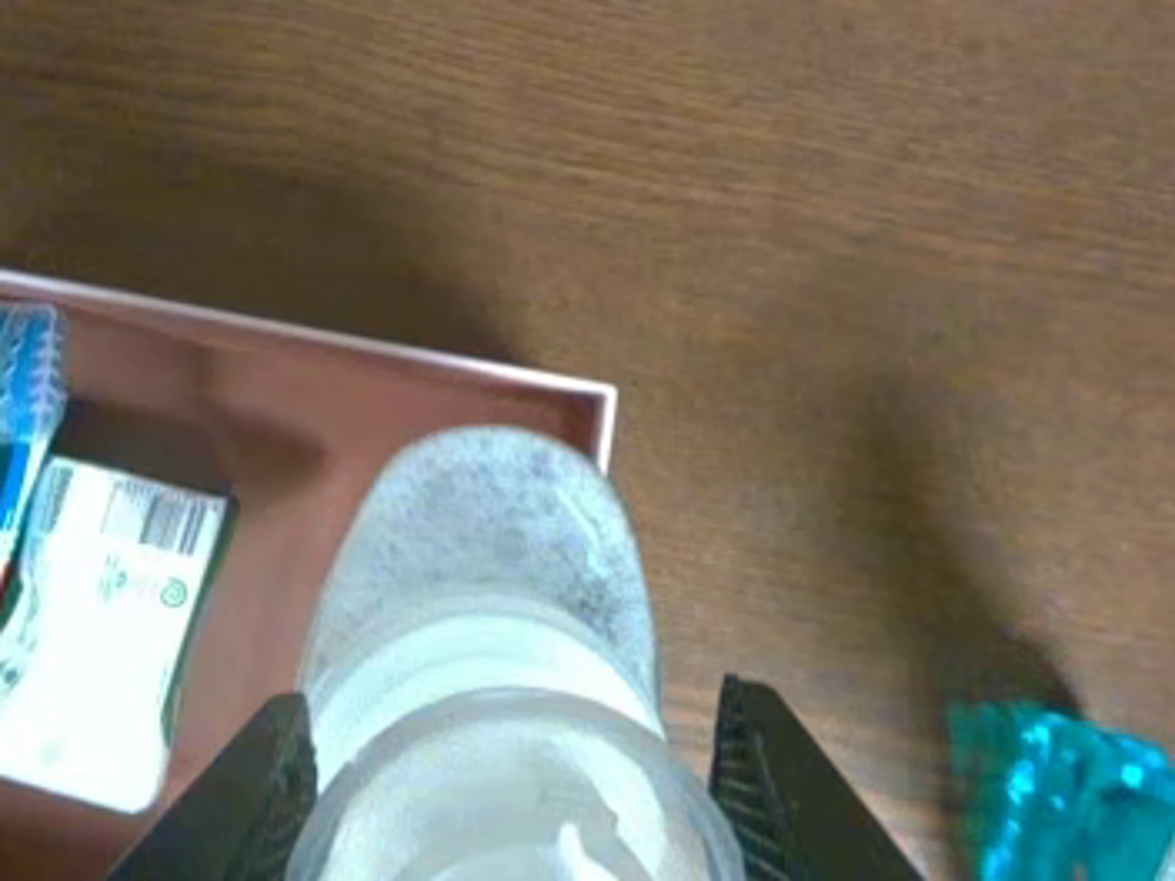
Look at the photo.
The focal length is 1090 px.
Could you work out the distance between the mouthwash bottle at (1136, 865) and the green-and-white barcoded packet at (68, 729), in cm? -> 26.7
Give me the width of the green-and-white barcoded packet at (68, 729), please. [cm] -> 4.7
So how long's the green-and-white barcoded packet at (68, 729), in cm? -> 8.4
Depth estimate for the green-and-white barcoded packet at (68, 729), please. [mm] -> 281
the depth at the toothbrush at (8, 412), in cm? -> 27.3
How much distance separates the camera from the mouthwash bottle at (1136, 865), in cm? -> 25.8
